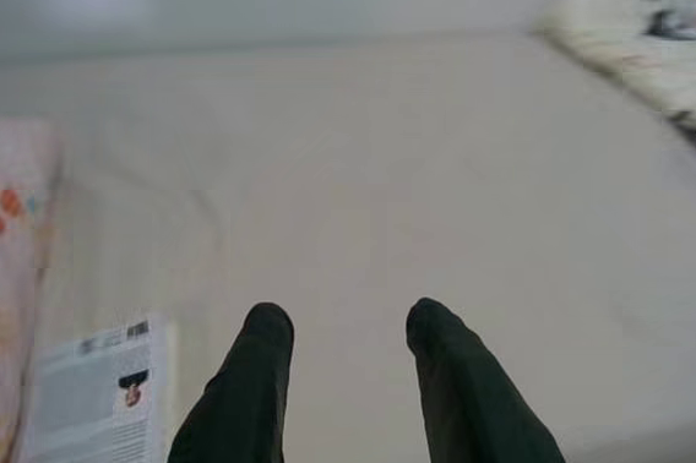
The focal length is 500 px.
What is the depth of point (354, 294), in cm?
52.1
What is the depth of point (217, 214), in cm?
60.6
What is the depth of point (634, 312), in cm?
51.2
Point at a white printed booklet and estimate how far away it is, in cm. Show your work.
Position in the image: (90, 434)
Endpoints: (27, 418), (163, 444)
Apparent size = sqrt((163 - 27)^2 + (444 - 418)^2) = 138 px
True size: about 11.9 cm
Depth = focal length * true size / apparent size = 500 * 11.9 / 138 = 43.1 cm
